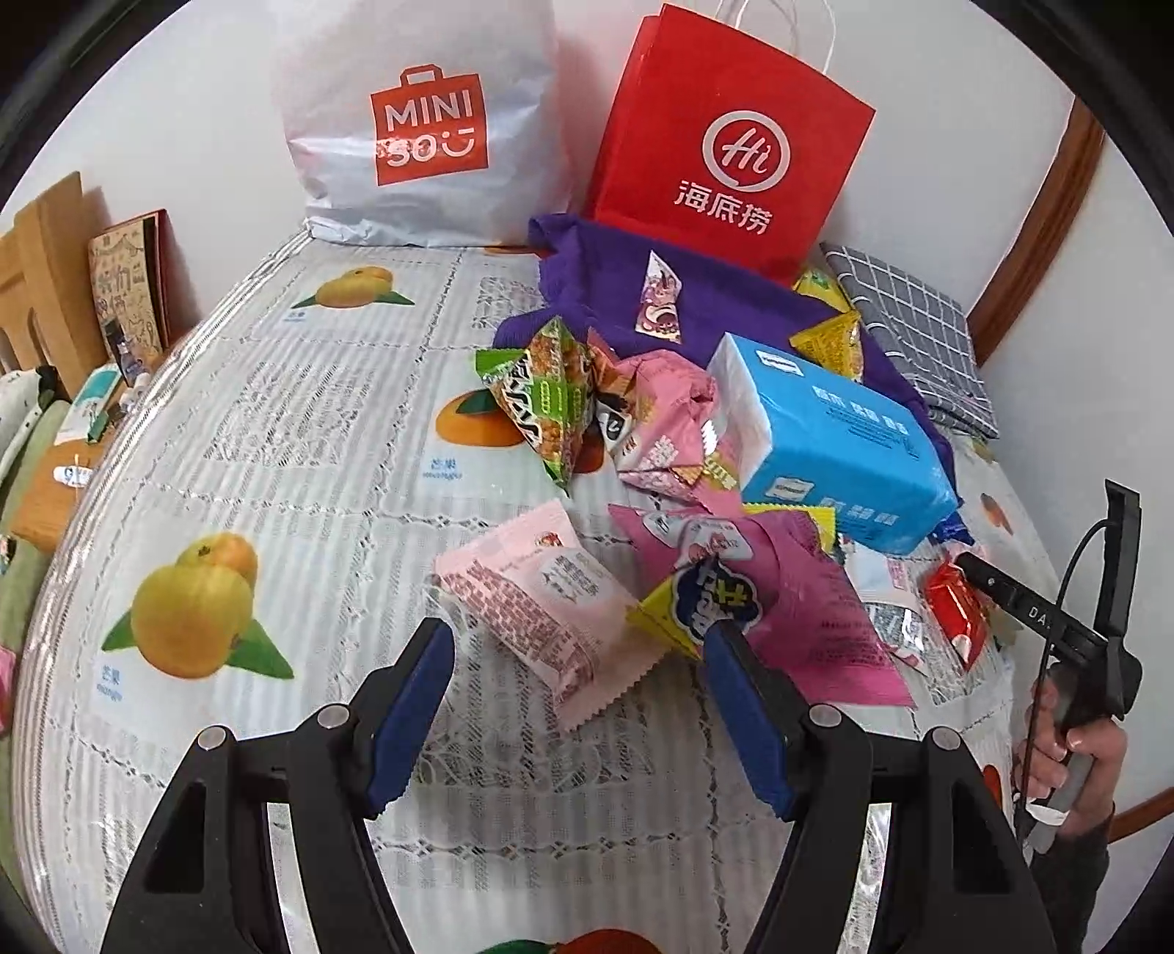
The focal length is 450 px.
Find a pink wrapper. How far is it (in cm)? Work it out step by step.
Pixel: (527, 577)
Edge pixels: (506, 644), (603, 567)
Span in pixels = √((603 − 506)² + (644 − 567)²) = 124 px
Real span ≈ 4.2 cm
Distance from the camera = focal length × real span ÷ span in pixels = 450 × 4.2 ÷ 124 = 15.2 cm
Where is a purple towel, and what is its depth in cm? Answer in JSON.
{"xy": [601, 260], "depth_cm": 35.8}
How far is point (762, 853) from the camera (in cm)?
11.9
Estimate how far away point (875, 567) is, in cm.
19.9
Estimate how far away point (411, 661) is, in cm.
9.0
